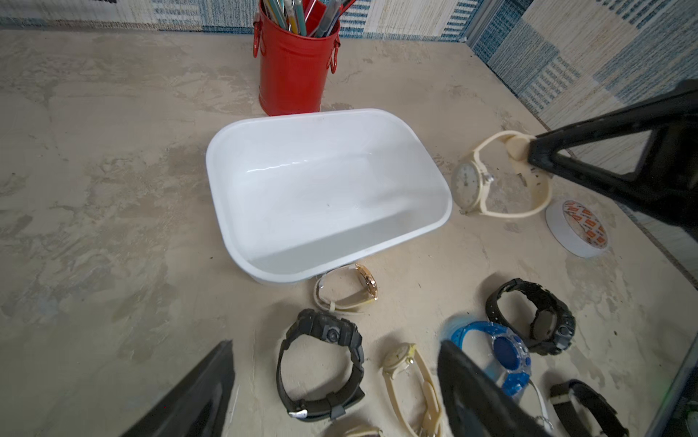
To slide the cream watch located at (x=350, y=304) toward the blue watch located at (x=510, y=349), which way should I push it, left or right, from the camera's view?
Right.
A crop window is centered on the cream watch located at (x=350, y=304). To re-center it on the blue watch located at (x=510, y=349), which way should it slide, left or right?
Right.
